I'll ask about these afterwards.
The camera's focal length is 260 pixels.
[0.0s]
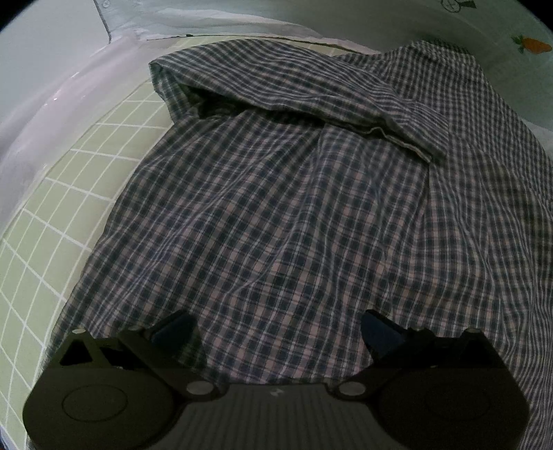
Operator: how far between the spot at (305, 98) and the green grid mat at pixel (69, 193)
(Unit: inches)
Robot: 9.4 inches
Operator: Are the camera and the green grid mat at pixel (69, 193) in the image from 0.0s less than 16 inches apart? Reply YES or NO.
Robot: YES
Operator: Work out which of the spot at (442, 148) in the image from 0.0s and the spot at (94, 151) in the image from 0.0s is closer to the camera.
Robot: the spot at (442, 148) in the image from 0.0s
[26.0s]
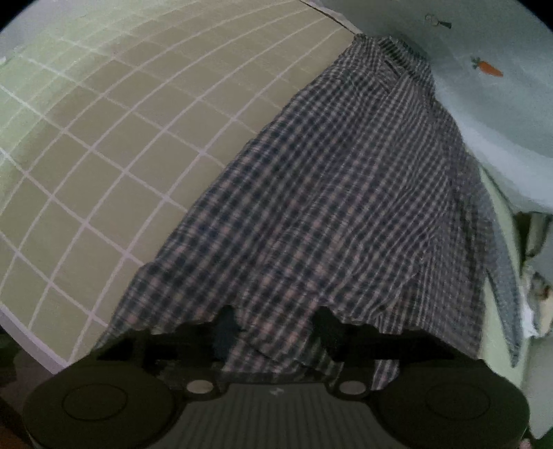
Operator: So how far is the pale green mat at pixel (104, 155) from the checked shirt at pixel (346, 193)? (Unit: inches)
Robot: 6.9 inches
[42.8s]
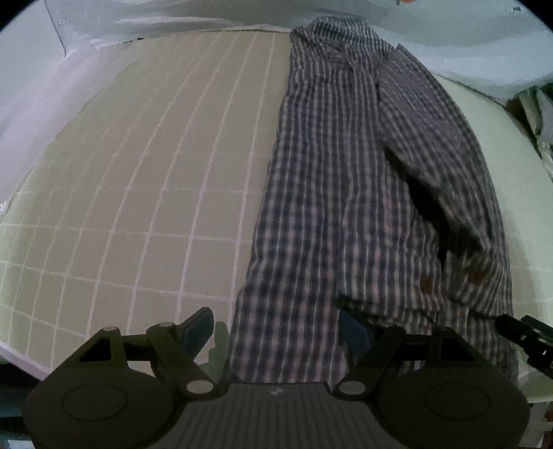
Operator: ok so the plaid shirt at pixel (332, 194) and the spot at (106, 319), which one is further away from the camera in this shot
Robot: the plaid shirt at pixel (332, 194)
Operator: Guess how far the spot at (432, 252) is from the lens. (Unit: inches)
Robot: 7.7 inches
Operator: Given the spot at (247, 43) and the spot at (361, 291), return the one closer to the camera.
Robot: the spot at (361, 291)
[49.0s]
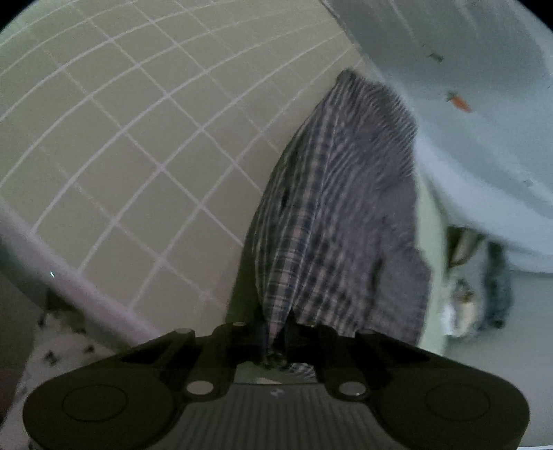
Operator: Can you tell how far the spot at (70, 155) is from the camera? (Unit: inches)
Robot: 4.3 inches
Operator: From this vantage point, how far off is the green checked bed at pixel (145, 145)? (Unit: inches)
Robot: 5.7 inches
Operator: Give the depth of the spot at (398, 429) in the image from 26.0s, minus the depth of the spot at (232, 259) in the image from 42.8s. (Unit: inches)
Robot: -6.2 inches
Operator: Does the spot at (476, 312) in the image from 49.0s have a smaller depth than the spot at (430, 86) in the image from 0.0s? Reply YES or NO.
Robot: NO
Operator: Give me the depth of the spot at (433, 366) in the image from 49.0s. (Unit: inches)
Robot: 2.4 inches
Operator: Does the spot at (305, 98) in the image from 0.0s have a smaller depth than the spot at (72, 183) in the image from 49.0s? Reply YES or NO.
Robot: NO
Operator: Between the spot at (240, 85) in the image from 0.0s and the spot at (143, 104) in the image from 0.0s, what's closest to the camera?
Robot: the spot at (240, 85) in the image from 0.0s
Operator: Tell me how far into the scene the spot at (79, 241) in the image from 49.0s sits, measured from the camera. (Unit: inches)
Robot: 4.4 inches
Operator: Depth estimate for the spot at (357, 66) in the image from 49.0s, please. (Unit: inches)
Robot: 17.1 inches
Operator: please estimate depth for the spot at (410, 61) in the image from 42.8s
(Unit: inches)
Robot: 11.2 inches
